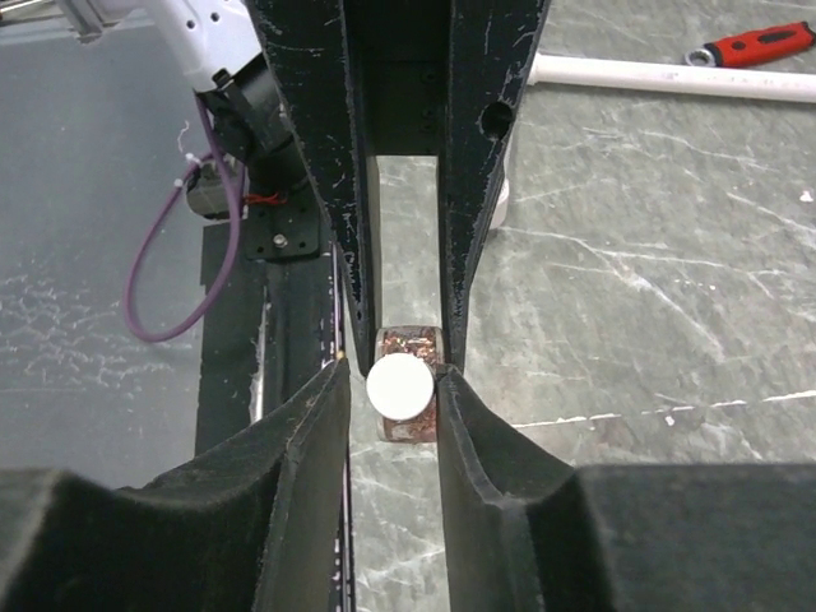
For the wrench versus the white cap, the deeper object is the wrench.
